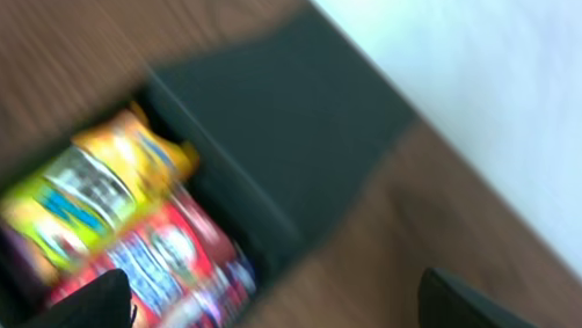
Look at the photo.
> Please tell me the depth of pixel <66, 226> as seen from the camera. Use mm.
284
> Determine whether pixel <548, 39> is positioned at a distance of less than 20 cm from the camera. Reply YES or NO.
NO
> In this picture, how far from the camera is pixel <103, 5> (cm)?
38.5
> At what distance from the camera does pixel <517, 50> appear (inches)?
14.4
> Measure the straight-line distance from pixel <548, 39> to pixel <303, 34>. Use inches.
9.6
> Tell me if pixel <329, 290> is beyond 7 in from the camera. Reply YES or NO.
YES
